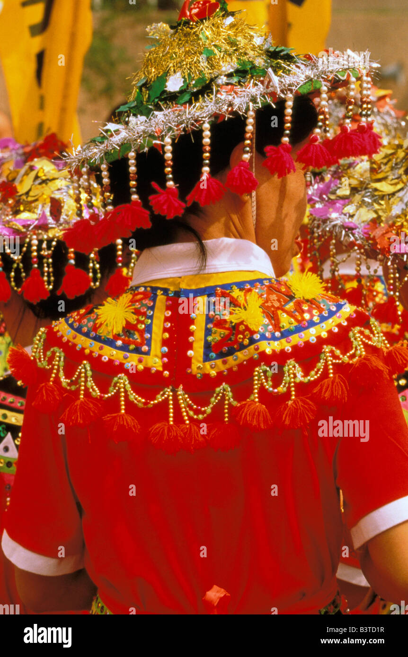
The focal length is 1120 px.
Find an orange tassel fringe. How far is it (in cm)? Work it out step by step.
Position in the image: (295, 413)
Endpoints: (275, 421), (315, 405)
Size in the image = √((315 - 275)² + (421 - 405)²) = 43 px
Real size ≈ 4.4 cm
Depth = focal length × real size / size in the image = 1120 × 4.4 / 43 = 114.6 cm
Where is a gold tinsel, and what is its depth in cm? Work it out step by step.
Position in the image: (194, 45)
Endpoints: (143, 62), (264, 37)
Size in the image = √((264 - 143)² + (62 - 37)²) = 124 px
Real size ≈ 14.1 cm
Depth = focal length × real size / size in the image = 1120 × 14.1 / 124 = 127.4 cm
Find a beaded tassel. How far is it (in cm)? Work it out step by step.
Position in the image: (242, 168)
Endpoints: (239, 195), (251, 103)
Size in the image = √((251 - 239)² + (195 - 103)²) = 93 px
Real size ≈ 9.7 cm
Depth = focal length × real size / size in the image = 1120 × 9.7 / 93 = 116.8 cm
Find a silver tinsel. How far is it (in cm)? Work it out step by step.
Position in the image: (207, 108)
Endpoints: (67, 158), (376, 64)
Size in the image = √((376 - 67)² + (158 - 64)²) = 323 px
Real size ≈ 35.2 cm
Depth = focal length × real size / size in the image = 1120 × 35.2 / 323 = 122.1 cm
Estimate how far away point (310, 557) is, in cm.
119.0
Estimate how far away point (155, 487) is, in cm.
119.7
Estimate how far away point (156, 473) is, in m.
1.20
